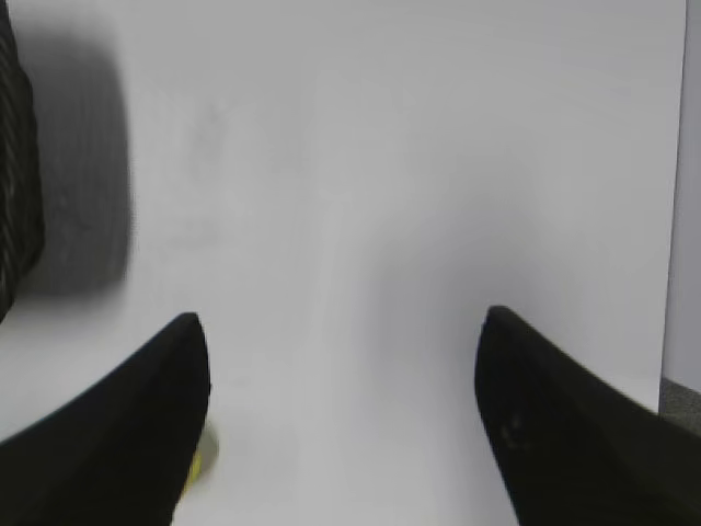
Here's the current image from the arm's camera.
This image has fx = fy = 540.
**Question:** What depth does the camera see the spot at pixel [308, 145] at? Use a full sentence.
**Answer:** The spot at pixel [308, 145] is at a depth of 14.2 in.

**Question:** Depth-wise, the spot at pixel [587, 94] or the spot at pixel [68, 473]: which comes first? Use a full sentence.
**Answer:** Comparing how far the spot at pixel [587, 94] and the spot at pixel [68, 473] are from the camera, the nearer is the spot at pixel [68, 473].

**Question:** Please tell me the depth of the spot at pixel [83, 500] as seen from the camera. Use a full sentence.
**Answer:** The spot at pixel [83, 500] is at a depth of 2.6 in.

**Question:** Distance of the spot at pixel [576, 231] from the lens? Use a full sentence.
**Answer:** The spot at pixel [576, 231] appears at a camera distance of 15.0 in.

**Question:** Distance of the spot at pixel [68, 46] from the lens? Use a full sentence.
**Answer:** The spot at pixel [68, 46] lies at roughly 13.6 in from the camera.

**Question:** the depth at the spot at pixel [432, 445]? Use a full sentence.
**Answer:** From where the picture was taken, the spot at pixel [432, 445] is about 15.0 in away.

